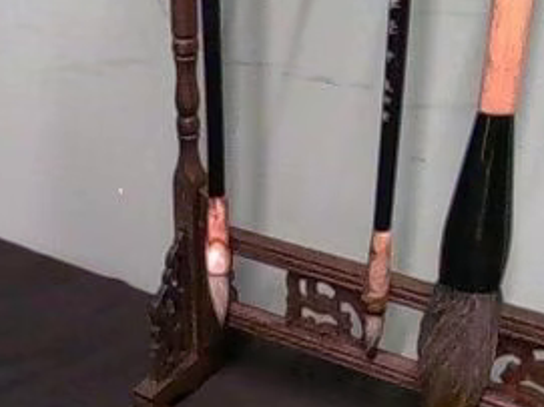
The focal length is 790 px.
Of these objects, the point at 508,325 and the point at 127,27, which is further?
the point at 127,27

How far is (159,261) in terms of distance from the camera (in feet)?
1.821

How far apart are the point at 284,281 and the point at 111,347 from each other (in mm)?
130

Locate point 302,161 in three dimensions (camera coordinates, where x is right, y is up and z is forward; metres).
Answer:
(0.015, 0.023, 0.455)

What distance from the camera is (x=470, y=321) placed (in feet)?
1.096

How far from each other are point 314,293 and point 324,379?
0.090 metres

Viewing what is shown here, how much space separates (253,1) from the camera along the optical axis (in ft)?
1.404

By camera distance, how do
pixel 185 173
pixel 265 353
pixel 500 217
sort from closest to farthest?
pixel 500 217
pixel 185 173
pixel 265 353

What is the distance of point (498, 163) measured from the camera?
313 millimetres

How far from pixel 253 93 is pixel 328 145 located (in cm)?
5.1

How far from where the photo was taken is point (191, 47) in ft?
1.241

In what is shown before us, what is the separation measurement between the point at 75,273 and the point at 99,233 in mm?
36

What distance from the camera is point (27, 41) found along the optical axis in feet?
1.776

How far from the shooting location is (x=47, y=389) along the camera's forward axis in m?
0.466

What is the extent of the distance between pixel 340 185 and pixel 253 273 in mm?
73

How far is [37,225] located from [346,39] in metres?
0.319

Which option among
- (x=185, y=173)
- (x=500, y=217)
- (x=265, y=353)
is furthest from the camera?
(x=265, y=353)

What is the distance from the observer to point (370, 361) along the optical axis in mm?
400

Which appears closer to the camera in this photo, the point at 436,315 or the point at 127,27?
the point at 436,315

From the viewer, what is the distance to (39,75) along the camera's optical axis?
0.549 m

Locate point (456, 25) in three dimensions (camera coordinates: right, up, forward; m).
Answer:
(0.082, 0.081, 0.381)

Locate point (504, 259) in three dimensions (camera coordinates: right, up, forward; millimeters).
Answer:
(89, -22, 329)

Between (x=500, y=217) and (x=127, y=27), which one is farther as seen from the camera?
(x=127, y=27)
